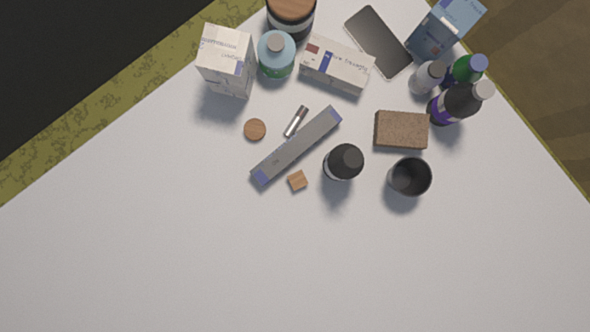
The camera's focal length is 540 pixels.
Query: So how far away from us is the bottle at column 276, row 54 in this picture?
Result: 35.7 in.
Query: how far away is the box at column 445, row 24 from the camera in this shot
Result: 33.5 in.
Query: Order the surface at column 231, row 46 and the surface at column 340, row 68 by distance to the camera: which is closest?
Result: The surface at column 231, row 46.
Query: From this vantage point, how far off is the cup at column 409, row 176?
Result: 40.3 in.
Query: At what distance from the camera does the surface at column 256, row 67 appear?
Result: 40.1 in.
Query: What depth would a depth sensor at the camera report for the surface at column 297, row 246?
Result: 40.0 in.
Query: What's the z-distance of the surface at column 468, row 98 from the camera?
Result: 33.1 in.
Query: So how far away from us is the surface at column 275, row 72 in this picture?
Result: 38.0 in.
